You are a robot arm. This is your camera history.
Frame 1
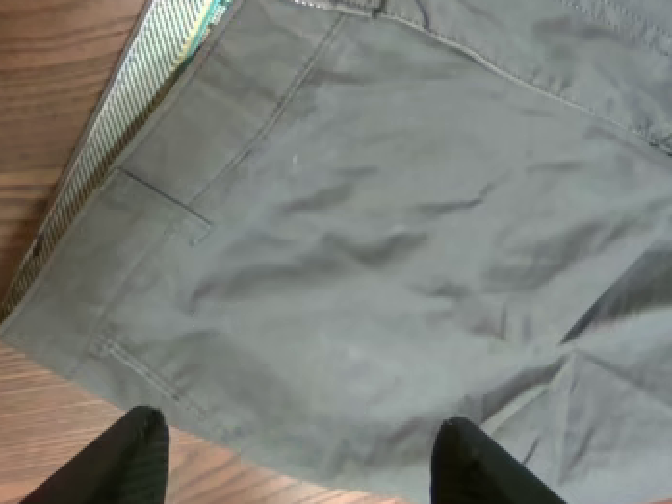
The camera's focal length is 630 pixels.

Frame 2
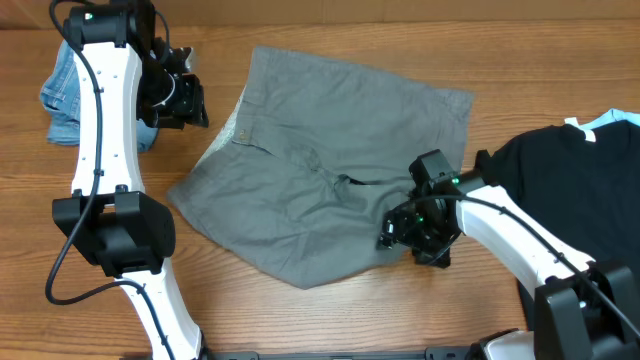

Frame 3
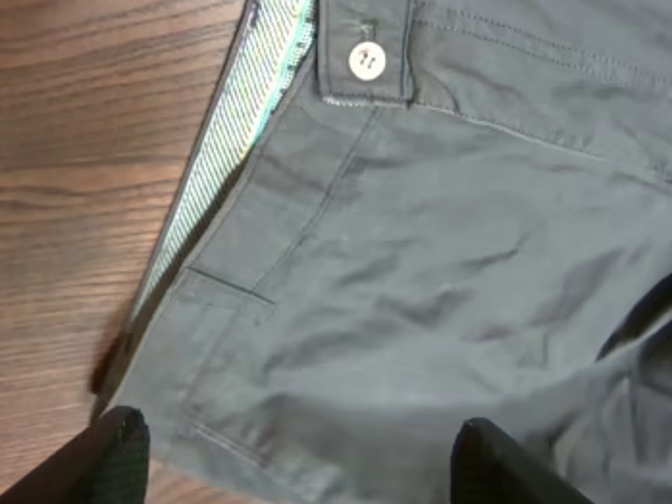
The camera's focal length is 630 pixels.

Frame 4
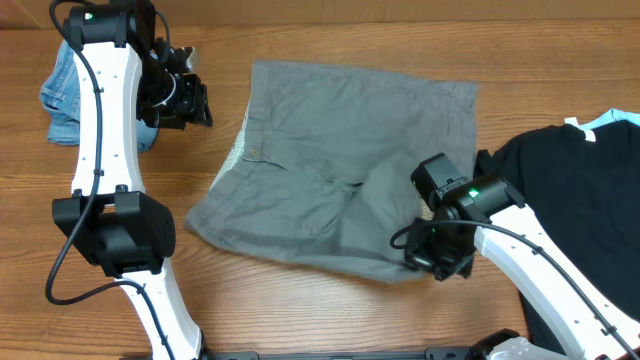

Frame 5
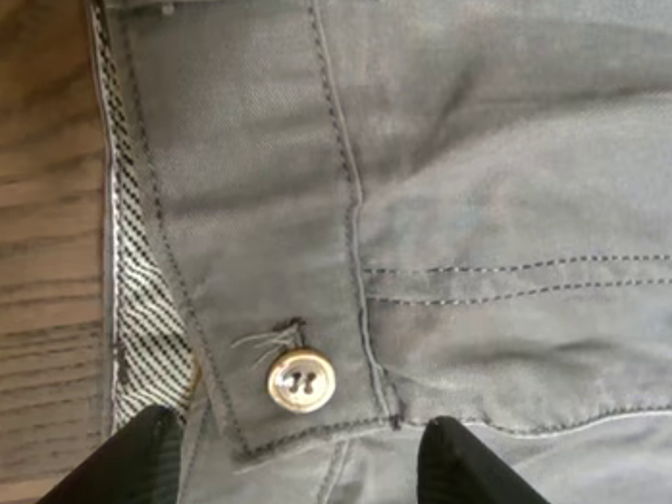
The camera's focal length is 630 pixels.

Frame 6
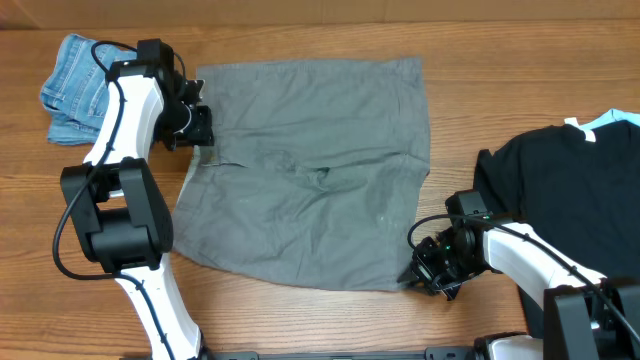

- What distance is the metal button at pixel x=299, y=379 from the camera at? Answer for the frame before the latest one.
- Around 15.2 centimetres
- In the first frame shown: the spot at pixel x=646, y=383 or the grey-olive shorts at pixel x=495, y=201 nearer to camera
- The grey-olive shorts at pixel x=495, y=201
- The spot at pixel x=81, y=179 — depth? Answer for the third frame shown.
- Around 25.2 centimetres
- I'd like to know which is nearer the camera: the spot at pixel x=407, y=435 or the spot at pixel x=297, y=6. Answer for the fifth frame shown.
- The spot at pixel x=297, y=6
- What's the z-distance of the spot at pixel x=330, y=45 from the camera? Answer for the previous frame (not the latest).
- Around 12.4 centimetres
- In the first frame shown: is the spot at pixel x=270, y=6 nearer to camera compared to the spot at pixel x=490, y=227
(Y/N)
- Y
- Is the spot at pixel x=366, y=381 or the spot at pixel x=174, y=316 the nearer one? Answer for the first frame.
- The spot at pixel x=174, y=316
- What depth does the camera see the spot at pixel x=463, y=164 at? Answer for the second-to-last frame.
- Around 13.9 centimetres
